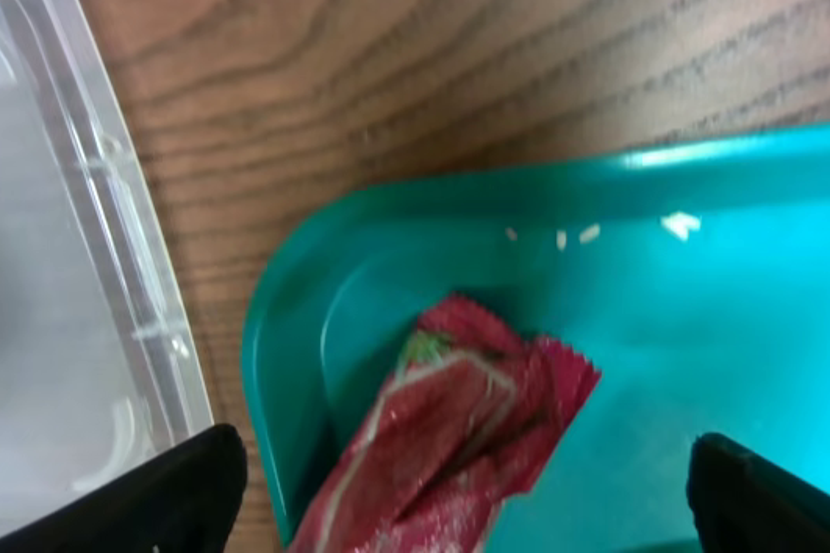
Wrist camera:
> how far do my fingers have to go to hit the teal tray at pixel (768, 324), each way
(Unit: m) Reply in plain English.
Using the gripper's own axes, the move from the fingertips to the teal tray is 0.069 m right, 0.012 m up and 0.027 m forward.
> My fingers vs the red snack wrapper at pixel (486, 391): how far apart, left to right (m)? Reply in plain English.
The TCP must translate sideways to align with the red snack wrapper, by 0.005 m right.
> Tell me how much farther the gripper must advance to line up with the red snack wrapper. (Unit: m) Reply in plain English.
Looking down the gripper's axis, the fingertips are behind the red snack wrapper by 0.021 m.
